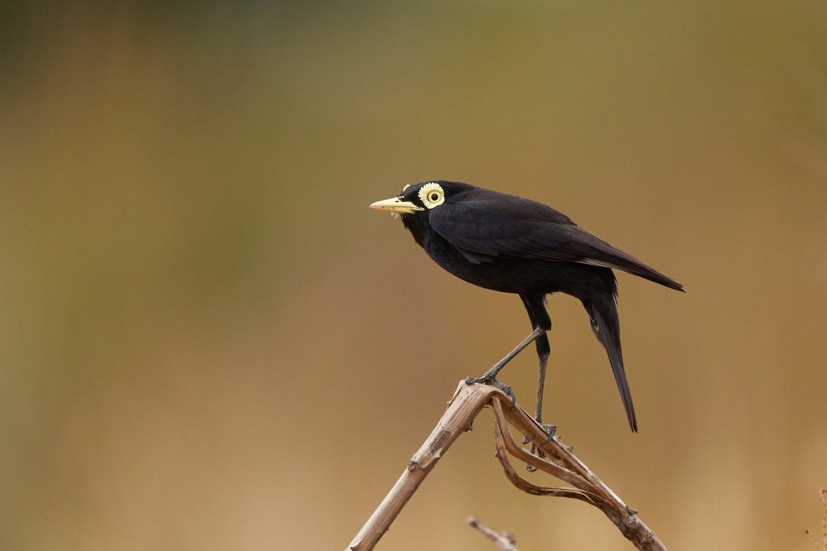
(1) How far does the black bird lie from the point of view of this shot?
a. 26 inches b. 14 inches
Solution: b. 14 inches
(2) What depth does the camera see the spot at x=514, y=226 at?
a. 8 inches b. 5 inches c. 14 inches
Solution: c. 14 inches
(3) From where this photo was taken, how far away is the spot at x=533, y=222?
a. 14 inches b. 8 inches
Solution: a. 14 inches
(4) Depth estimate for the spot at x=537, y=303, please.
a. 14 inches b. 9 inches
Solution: a. 14 inches
